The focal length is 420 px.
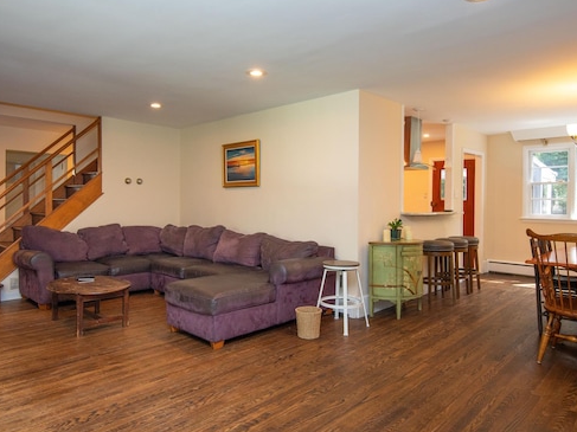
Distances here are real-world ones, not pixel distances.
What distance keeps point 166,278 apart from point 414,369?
11.3 ft

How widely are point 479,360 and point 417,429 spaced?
1288 mm

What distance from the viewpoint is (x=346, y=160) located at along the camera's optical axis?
465cm

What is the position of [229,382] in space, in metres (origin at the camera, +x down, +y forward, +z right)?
(1.13, 2.85, -0.40)

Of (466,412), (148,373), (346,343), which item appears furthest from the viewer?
(346,343)

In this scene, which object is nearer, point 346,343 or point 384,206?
point 346,343

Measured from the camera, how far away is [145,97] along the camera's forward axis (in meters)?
4.95

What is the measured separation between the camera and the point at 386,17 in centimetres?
276

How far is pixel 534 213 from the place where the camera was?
7121 mm

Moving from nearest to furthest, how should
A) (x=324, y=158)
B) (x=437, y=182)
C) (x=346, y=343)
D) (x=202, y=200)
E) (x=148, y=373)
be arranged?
(x=148, y=373), (x=346, y=343), (x=324, y=158), (x=202, y=200), (x=437, y=182)

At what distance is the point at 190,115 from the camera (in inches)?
234

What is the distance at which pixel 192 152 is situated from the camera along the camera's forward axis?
269 inches

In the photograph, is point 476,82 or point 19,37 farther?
point 476,82

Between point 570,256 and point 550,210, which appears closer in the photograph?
point 570,256

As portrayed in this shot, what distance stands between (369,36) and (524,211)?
546 centimetres

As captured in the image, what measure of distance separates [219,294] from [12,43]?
2518 mm

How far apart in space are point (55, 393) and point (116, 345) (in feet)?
3.04

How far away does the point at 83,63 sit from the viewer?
3712mm

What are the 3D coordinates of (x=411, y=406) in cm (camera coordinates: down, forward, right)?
(115, 253, 74)

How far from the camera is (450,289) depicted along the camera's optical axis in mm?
5956

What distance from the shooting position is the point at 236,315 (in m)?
3.65

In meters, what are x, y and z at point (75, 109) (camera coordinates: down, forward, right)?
(-1.41, 5.63, -2.82)

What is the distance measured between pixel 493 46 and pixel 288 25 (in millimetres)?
1621
